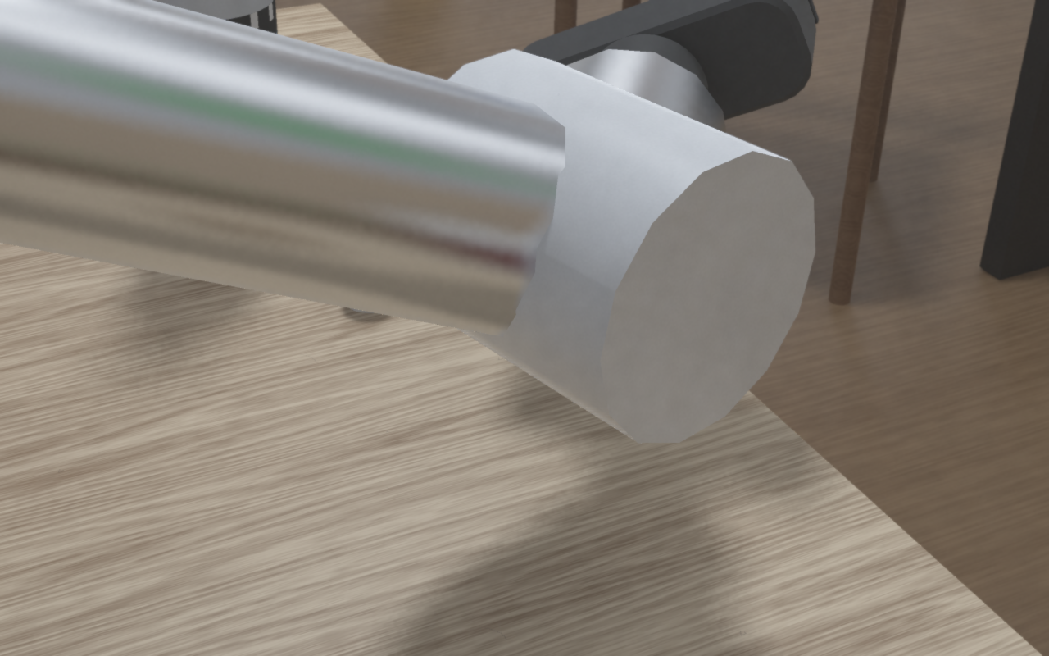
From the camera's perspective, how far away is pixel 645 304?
0.39 m

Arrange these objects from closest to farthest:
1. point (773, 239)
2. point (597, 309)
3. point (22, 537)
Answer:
point (597, 309), point (773, 239), point (22, 537)

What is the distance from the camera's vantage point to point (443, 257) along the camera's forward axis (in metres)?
0.39

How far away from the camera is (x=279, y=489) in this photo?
53.0 centimetres

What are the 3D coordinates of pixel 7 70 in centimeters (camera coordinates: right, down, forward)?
(-11.9, -5.9, 33.5)

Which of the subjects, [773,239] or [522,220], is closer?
[522,220]

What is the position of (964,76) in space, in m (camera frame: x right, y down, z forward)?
(0.771, -0.441, 2.553)

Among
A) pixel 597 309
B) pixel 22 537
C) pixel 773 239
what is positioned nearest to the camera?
pixel 597 309

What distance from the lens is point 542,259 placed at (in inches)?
15.68

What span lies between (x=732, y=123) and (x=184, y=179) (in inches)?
81.52

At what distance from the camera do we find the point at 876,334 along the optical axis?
181.7 centimetres

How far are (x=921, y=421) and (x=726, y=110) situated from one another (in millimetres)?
1195

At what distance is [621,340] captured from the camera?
0.39 meters

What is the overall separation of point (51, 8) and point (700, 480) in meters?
0.29

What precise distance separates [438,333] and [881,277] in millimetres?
1414

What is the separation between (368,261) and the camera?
38.5 cm

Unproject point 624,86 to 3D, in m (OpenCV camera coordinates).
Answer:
(0.032, -0.076, 0.459)

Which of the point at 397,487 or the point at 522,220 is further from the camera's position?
the point at 397,487

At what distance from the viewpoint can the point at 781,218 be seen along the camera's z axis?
1.377 feet

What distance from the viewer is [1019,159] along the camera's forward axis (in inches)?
72.82

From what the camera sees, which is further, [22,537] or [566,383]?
[22,537]

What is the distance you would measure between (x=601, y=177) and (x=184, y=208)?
0.11m

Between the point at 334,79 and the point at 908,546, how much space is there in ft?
0.87
